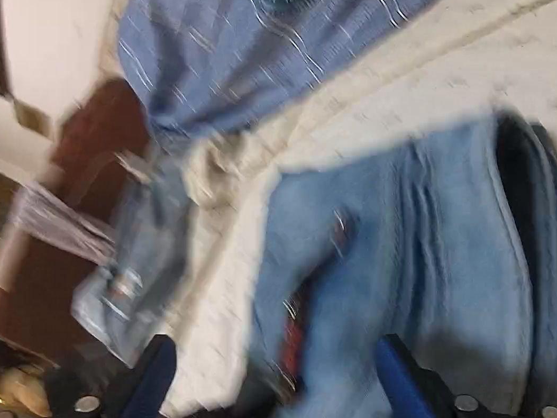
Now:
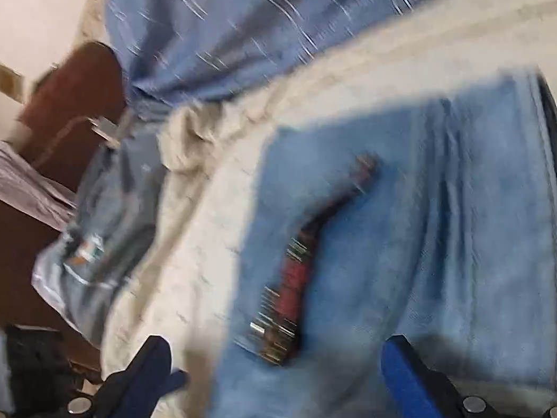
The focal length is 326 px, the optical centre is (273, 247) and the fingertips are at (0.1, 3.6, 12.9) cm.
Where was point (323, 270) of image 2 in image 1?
[316, 326]
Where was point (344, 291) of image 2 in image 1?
[333, 345]
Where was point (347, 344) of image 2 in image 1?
[337, 393]
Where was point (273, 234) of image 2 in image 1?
[277, 285]
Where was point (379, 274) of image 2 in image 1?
[361, 330]
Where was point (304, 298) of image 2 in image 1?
[302, 350]
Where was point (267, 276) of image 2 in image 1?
[273, 328]
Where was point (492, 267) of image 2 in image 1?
[462, 323]
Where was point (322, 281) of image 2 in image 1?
[315, 336]
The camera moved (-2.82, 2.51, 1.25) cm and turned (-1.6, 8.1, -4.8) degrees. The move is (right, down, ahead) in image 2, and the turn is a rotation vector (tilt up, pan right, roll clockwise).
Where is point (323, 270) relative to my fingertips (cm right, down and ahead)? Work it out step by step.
Same point in image 1: (316, 326)
Lens distortion: small
With the camera's turn undone = (316, 326) rotated by (1.6, -8.1, 4.8) degrees = (263, 317)
Shift in x = 263 - 323 = -60 px
Pixels from centre = 263 - 273 = -10 px
Depth = (focal length * move right - pixels from centre * move ahead) / shift = (326 * (-2.82) - (-10) * 1.25) / (-60) = (-919.32 - (-12.5)) / (-60) = -906.82 / (-60) = 15.1 cm
Right of the camera = (x - centre x) * depth / focal length = (323 - 273) * 15.1 / 326 = 2.3 cm
Down from the camera = (y - centre y) * depth / focal length = (270 - 247) * 15.1 / 326 = 1.1 cm
From the fingertips = (right, down, depth) - fingertips = (2.3, 1.1, 15.1) - (0.1, 3.6, 12.9) = (2.2, -2.5, 2.2) cm
Between the fingers? no
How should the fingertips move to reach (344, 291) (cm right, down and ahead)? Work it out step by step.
Same point in image 1: (333, 345)
Lens distortion: small
With the camera's turn undone = (333, 345) rotated by (1.6, -8.1, 4.8) degrees = (278, 337)
Shift in x = 278 - 344 = -66 px
Pixels from centre = 278 - 273 = 5 px
Depth = (focal length * move right - pixels from centre * move ahead) / shift = (326 * (-2.82) - 5 * 1.25) / (-66) = (-919.32 - 6.25) / (-66) = -925.57 / (-66) = 14.0 cm
Right of the camera = (x - centre x) * depth / focal length = (344 - 273) * 14.0 / 326 = 3.0 cm
Down from the camera = (y - centre y) * depth / focal length = (291 - 247) * 14.0 / 326 = 1.9 cm
From the fingertips = (right, down, depth) - fingertips = (3.0, 1.9, 14.0) - (0.1, 3.6, 12.9) = (2.9, -1.7, 1.1) cm
Between the fingers? maybe
